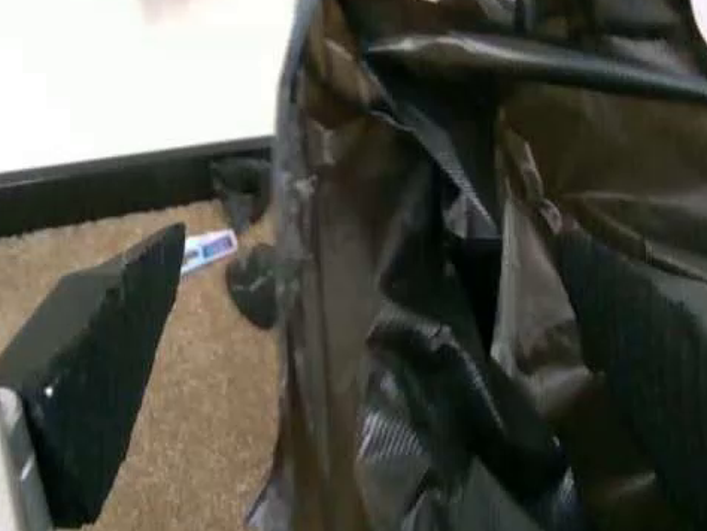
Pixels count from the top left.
**From the camera's point of view, is the spot at pixel (476, 97) or the spot at pixel (218, 231) farther away? Reply in plain English.**
It would be the spot at pixel (218, 231).

**Assess if the spot at pixel (428, 108) is at a larger distance from the camera than the spot at pixel (88, 188).**
nope

**How far is the spot at pixel (117, 126) from me, looking through this camera? Reply in plain English.**
Approximately 38.1 cm.

**What's the depth of the spot at pixel (239, 396) in this frame? Reply in plain English.**
The depth is 39.9 cm.

**Can you tell how far the spot at pixel (97, 252) is from the camera? Reply in plain English.**
About 41.2 cm.

